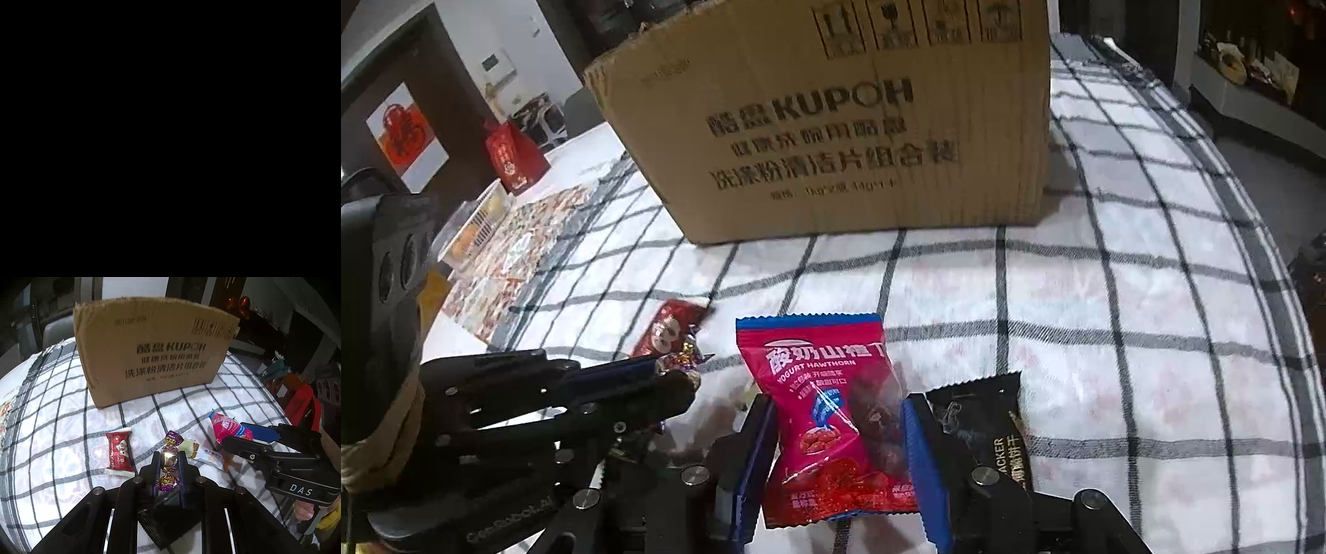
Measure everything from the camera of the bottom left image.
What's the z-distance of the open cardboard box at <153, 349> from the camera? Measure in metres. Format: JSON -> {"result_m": 0.143}
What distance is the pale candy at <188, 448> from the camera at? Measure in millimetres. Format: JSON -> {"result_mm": 165}
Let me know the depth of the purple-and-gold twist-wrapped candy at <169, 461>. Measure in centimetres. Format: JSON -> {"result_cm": 11.5}
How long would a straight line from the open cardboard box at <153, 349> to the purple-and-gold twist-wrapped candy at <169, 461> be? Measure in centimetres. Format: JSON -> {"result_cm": 12.9}
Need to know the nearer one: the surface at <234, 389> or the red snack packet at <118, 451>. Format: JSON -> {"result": "red snack packet at <118, 451>"}
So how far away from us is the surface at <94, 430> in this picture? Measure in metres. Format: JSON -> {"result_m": 0.168}
